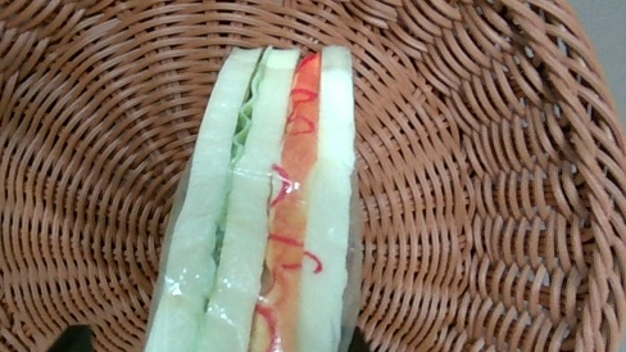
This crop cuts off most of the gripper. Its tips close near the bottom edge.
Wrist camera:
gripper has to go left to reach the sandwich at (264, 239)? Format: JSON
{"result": false}
